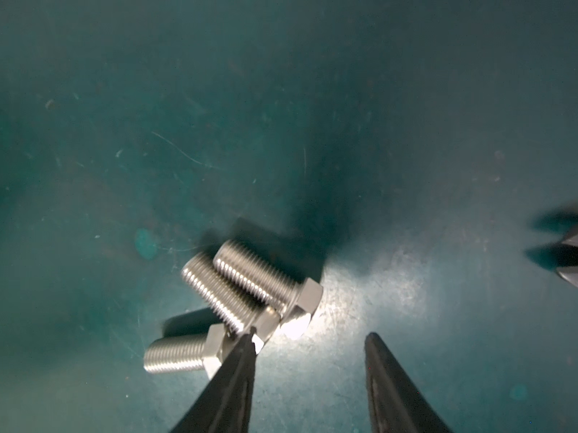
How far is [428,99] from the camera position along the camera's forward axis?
100 millimetres

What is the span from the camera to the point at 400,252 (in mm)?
117

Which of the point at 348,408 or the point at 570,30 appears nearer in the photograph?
the point at 570,30

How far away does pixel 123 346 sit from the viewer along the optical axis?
15.4 cm

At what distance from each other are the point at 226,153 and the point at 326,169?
4.8cm

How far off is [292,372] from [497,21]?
18.6 centimetres

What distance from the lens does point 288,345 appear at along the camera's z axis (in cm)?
13.8

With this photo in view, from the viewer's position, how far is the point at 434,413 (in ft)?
0.207

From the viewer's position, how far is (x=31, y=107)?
127 mm

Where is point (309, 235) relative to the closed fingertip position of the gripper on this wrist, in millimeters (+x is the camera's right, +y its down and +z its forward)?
(4, -39, 27)

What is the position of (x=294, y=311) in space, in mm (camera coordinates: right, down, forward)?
(3, 41, 115)

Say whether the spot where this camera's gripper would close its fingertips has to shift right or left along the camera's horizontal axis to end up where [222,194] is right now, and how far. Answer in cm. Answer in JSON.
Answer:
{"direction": "left", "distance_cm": 3.9}

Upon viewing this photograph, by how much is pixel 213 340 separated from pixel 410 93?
139 millimetres

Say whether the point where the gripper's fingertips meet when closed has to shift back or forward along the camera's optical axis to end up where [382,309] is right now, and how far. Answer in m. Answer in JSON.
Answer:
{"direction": "forward", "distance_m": 0.030}

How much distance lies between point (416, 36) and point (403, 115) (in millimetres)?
29

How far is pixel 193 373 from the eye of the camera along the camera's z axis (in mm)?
152

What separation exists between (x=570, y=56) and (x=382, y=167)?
0.279 ft

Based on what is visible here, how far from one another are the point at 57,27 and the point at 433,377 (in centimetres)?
24.5

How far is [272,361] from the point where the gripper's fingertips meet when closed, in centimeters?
5.8

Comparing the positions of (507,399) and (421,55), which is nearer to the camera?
(421,55)

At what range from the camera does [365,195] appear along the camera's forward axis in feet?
0.372

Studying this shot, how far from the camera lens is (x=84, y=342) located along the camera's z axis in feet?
0.517

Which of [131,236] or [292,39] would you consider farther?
[131,236]

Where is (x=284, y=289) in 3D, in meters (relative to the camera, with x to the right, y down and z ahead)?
(-0.001, 0.032, 0.114)

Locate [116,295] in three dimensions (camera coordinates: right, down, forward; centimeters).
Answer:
(-9.6, 4.1, 14.6)
